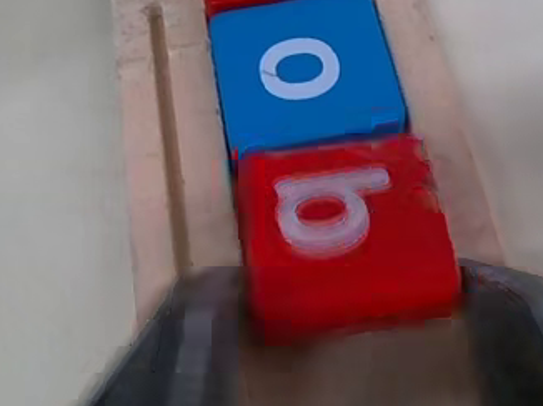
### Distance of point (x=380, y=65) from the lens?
It's roughly 11.7cm from the lens.

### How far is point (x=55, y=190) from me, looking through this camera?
Approximately 12.0cm.

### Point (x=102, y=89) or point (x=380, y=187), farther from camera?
point (x=102, y=89)

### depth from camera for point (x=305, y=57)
Close to 12.0cm.

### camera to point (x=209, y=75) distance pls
Roughly 12.6cm.

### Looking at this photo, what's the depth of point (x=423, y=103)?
I'd estimate 11.9cm.

